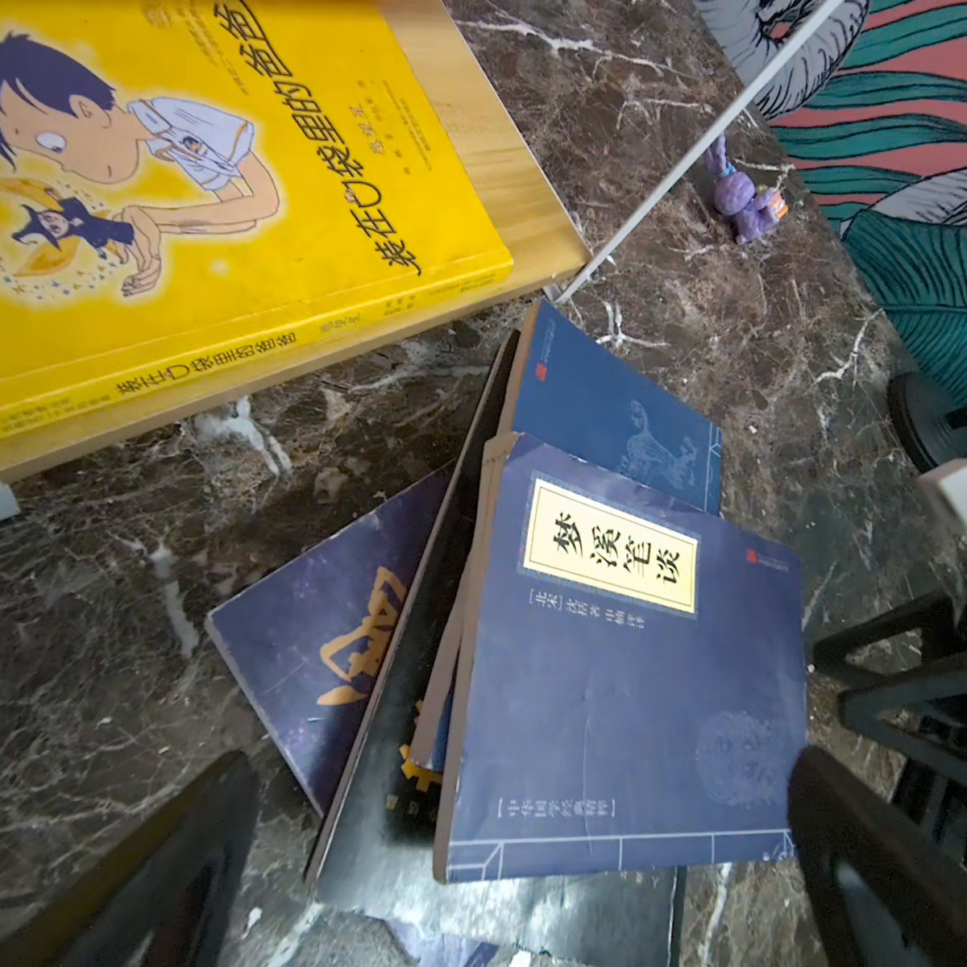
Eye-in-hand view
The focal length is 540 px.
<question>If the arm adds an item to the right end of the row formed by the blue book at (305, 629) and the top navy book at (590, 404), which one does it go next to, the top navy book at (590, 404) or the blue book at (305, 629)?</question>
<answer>The top navy book</answer>
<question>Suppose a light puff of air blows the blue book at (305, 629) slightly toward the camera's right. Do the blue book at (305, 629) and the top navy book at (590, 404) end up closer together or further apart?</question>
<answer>Closer together</answer>
